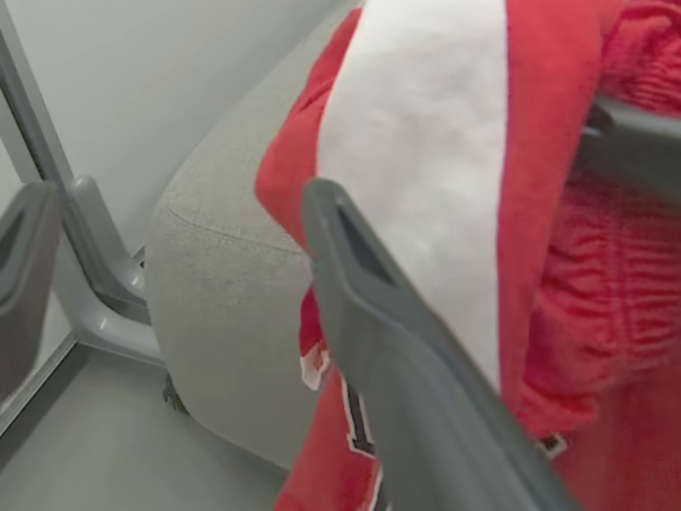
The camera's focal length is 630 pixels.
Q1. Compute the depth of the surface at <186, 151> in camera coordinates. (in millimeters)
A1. Close to 945 mm.

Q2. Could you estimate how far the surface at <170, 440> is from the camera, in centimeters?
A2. I'd estimate 75.6 cm.

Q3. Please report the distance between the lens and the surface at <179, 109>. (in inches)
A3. The camera is 35.9 in from the surface at <179, 109>.

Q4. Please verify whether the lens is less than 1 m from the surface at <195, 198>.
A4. yes

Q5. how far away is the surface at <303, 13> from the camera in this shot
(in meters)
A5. About 1.219 m from the camera.

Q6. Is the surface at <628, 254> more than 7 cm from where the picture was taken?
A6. yes

